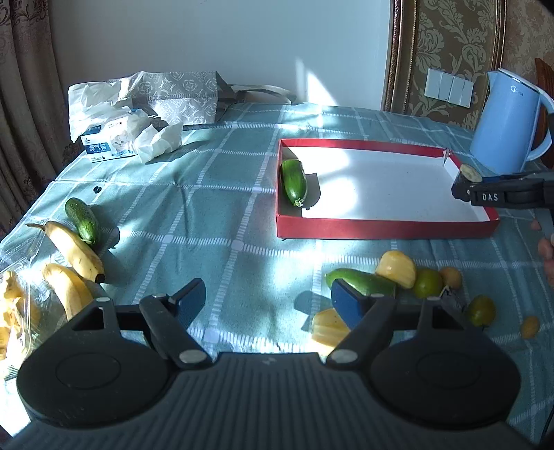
How far does the spot at pixel column 374, row 252 lie from the point of view of this shot, in centimetres? Round it. Answer in JSON. Answer: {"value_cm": 27}
The spot at pixel column 245, row 56 vs the spot at pixel column 159, row 111: how much deeper into the scene is the first, in centimetres? Round it. Answer in JSON. Answer: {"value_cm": 18}
How far back from the lens is the spot at pixel column 165, row 252, in centimetres? Round it. Answer in JSON. Answer: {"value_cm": 28}
Could you estimate how far the spot at pixel column 437, row 278 is from the camera, in centimetres? Round it. Answer in JSON. Answer: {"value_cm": 21}
Quick one: depth of the spot at pixel column 471, row 158, in centimetres? Round it. Answer in JSON. Answer: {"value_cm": 44}
Give me the range from the camera to the spot at pixel column 73, row 171. (Unit: centimetres) Round it. Answer in JSON. Answer: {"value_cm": 44}
how far the spot at pixel column 165, row 252 from the spot at pixel column 245, row 56
(Unit: centimetres) Round it. Answer in JSON. Answer: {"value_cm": 68}
